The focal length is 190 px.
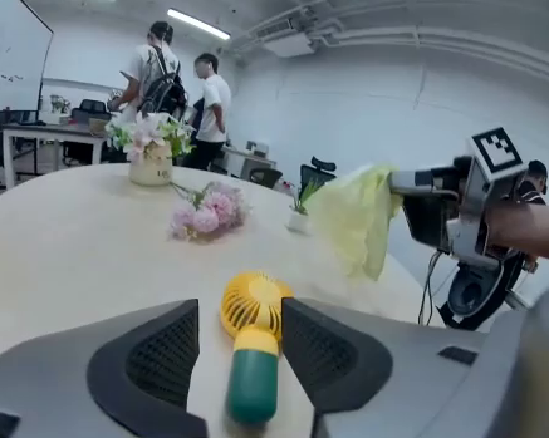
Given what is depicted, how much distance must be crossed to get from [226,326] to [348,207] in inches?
8.43

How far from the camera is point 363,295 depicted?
0.329m

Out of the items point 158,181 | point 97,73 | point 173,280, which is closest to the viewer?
point 173,280

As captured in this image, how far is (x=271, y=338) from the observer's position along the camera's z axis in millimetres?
147

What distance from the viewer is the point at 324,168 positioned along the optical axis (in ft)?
8.435

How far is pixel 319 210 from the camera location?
11.47 inches

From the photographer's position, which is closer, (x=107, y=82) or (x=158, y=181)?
(x=158, y=181)

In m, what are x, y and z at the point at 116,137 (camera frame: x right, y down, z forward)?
(-0.400, -0.212, 0.359)

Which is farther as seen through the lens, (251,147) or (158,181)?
(251,147)

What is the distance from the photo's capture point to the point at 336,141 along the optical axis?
9.634 ft

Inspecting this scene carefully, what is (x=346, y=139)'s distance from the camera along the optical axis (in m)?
2.819

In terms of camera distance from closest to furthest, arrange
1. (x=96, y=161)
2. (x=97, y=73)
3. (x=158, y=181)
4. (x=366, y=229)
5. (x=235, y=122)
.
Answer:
(x=366, y=229), (x=158, y=181), (x=96, y=161), (x=97, y=73), (x=235, y=122)

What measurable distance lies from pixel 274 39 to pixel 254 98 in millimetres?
1573

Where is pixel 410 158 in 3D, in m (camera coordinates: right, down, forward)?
(1.794, -0.749, 2.240)

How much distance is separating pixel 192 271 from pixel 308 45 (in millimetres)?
4127

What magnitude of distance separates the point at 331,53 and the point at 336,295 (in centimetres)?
418.4

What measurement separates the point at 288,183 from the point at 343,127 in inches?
51.29

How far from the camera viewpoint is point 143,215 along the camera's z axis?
0.307 metres

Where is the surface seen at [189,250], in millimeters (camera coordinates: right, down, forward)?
(-129, 50, 269)

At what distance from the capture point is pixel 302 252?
400 mm

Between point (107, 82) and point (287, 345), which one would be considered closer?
point (287, 345)

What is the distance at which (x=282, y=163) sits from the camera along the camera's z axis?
3.656 metres

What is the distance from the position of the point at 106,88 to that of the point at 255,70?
145.27 inches
